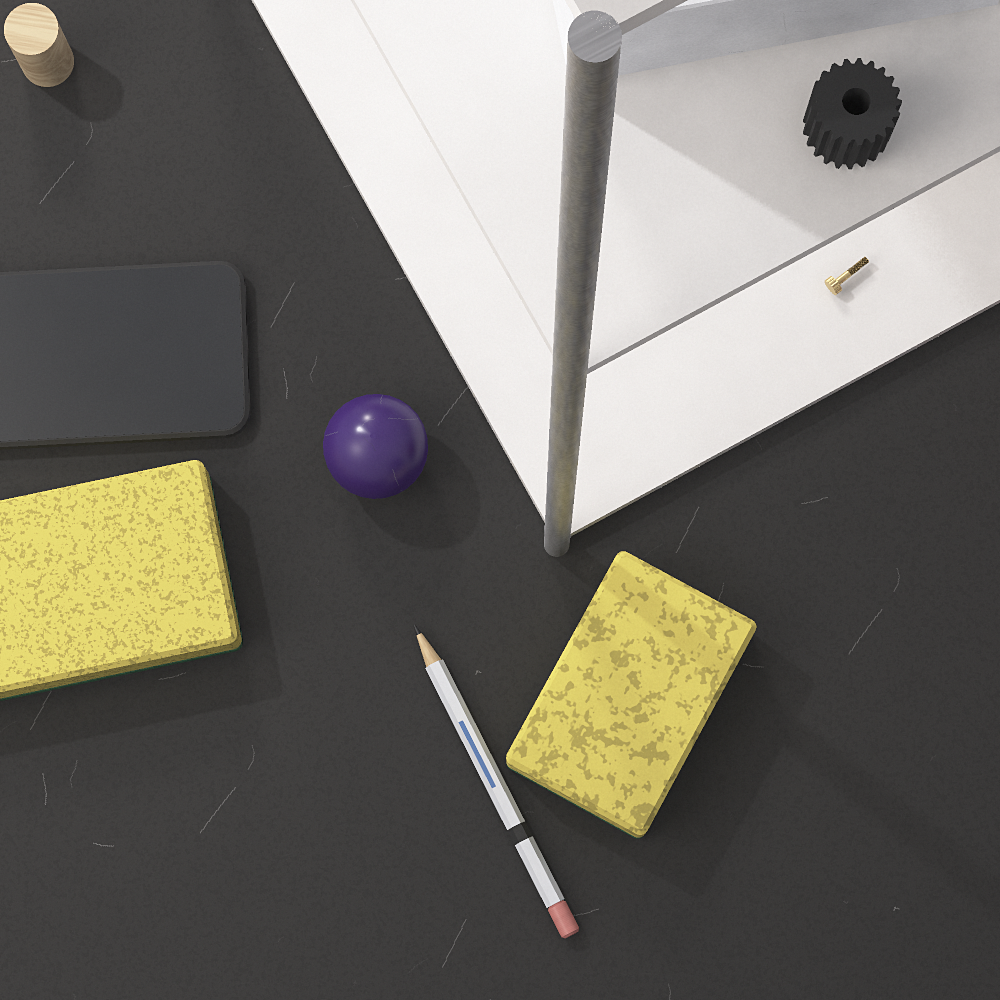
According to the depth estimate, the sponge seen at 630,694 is 1038 mm from the camera.
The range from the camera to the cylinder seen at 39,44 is 1072 mm.
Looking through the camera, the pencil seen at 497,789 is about 1053 mm away.
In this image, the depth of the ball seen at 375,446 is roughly 1043 mm.
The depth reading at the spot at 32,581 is 1048 mm.
